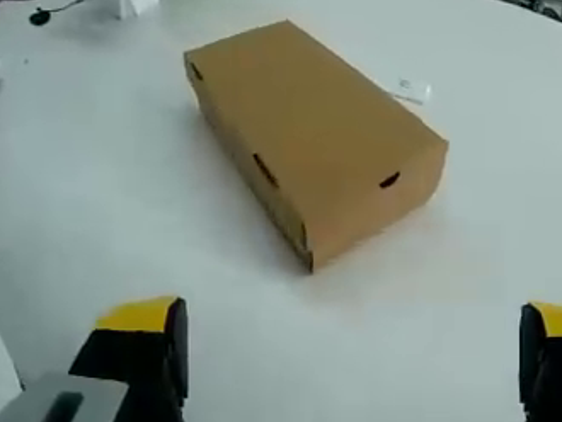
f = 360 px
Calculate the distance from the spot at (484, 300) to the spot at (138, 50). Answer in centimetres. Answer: It's about 67.3 centimetres.
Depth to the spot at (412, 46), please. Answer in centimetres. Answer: I'd say 56.0 centimetres.
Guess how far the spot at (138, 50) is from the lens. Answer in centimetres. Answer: 59.5 centimetres from the camera.
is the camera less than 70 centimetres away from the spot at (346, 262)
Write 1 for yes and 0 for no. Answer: 1
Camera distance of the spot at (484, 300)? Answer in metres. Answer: Its depth is about 0.294 metres.
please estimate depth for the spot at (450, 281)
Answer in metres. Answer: Depth: 0.311 metres.
